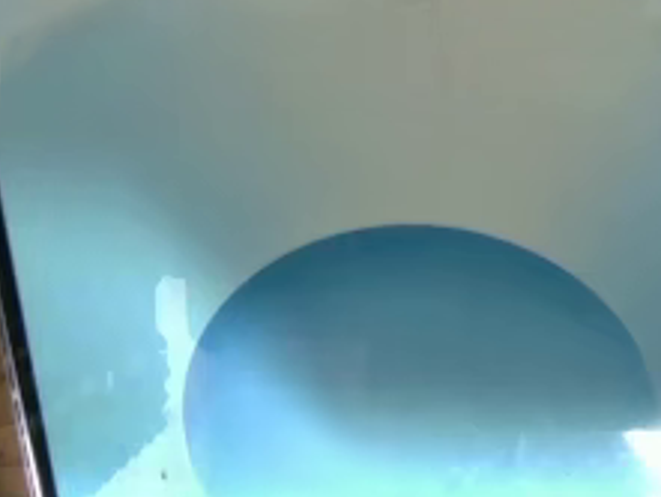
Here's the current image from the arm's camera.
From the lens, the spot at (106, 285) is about 8.9 centimeters away.
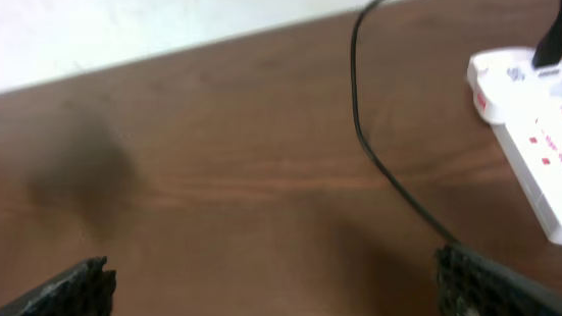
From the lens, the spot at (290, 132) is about 39.1 centimeters away.
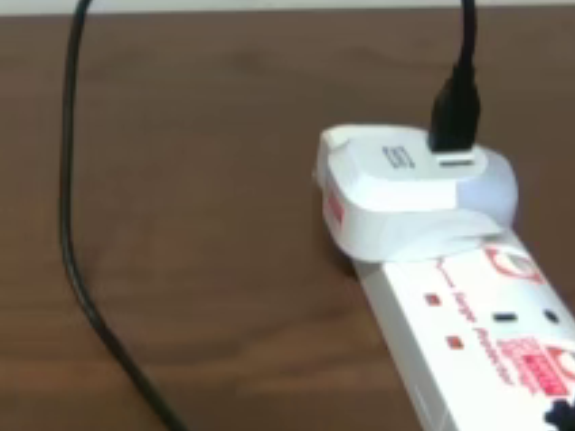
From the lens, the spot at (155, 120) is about 47.3 centimeters away.
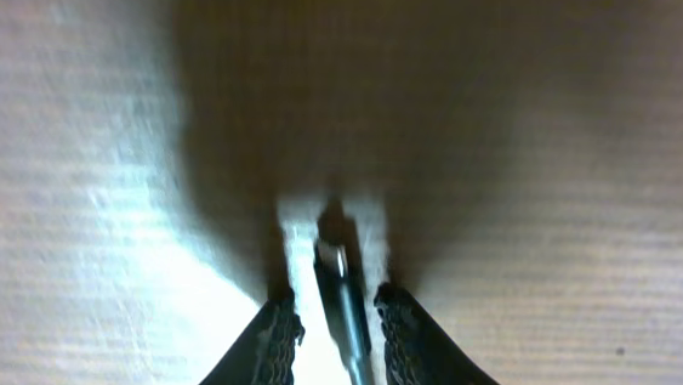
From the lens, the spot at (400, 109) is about 7.2 centimeters away.
